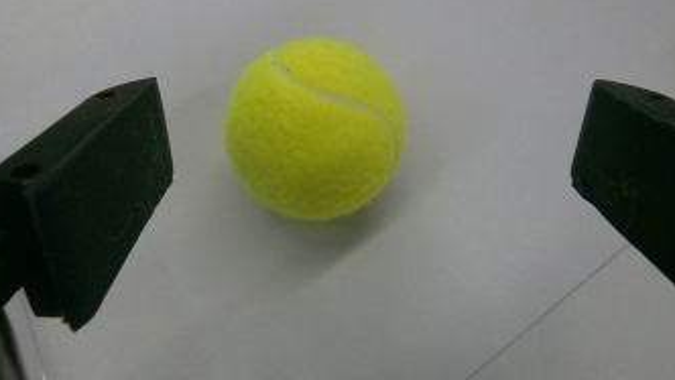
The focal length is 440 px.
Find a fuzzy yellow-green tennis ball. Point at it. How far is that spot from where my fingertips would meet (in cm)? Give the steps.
Where the fingertips would meet: at (362, 117), depth ≈ 10.8 cm
Fuzzy yellow-green tennis ball: at (316, 112), depth ≈ 13.6 cm
Forward = object depth − fingertip depth = 13.6 − 10.8 = 2.8 cm
Right of the fingertips ≈ -1.3 cm
Down from the fingertips ≈ -0.3 cm
Straight-line distance = √(forward² + right² + down²) = √(2.8² + (-1.3)² + (-0.3)²) = 3.1 cm
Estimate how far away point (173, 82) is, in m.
0.211
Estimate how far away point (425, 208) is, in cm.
18.7
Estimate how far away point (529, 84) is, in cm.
21.6
